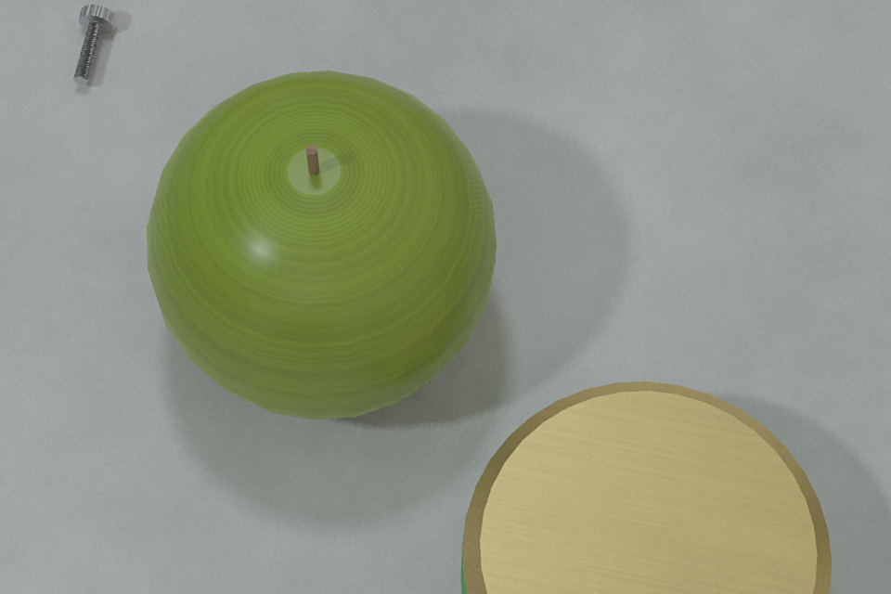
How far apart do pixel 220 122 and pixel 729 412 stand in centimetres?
13.7

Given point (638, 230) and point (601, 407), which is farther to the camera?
point (638, 230)

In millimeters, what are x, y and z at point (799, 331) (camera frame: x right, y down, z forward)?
(91, 9, 561)

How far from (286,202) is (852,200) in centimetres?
16.7

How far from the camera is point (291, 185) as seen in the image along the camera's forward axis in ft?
1.611

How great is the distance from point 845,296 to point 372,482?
0.431 feet

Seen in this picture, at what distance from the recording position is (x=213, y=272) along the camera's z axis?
49.4cm

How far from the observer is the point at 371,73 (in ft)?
1.940

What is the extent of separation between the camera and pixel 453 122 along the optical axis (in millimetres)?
585

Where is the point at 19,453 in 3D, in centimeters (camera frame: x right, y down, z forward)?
(-10.6, 3.9, 54.7)

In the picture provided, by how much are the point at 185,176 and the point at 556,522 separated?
0.116 meters

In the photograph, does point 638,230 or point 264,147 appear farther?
point 638,230

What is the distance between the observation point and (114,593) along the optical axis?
0.532 meters

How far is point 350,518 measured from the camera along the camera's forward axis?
1.772 feet

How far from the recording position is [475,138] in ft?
1.913

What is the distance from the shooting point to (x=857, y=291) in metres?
0.566

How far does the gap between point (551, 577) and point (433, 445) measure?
0.063 meters

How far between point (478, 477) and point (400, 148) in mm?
93

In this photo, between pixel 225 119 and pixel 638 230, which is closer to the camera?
pixel 225 119

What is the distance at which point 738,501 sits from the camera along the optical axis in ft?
1.658

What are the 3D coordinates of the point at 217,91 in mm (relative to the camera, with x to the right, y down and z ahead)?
(-61, -55, 589)
